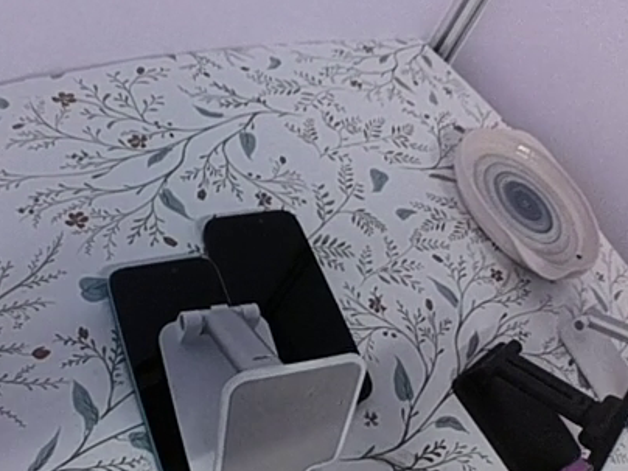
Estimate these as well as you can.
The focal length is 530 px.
For this image, determine the depth of pixel (305, 104). I need it in m. No need to be exact. Leave out the unit.
Answer:
0.49
How far away does the round disc at pixel (524, 181) sit from the point where this was shot (m)? No need to be exact. Leave out the unit.
Answer:
0.55
Quick one: how much further out is pixel (33, 153) than pixel (52, 432) (m)? No need to be exact. Leave out the unit.
Answer:
0.10
Can you tell how far pixel (143, 59) is from the camera (m)? No need to be exact. Leave out the unit.
Answer:
0.45
So how far away from us is pixel (97, 341) in this picture (m)? No need to be exact. Leave out the unit.
Answer:
0.28
Estimate depth: pixel (417, 13). I need it in m. No need to be exact. Leave out the unit.
Answer:
0.65
How far back from the lens is pixel (177, 53) (m)? No need to be exact. Leave out the unit.
Answer:
0.47
What is the Euclidean distance between the round disc at pixel (524, 181) and pixel (52, 432) (m)? No need to be exact. Leave out the unit.
Answer:
0.50
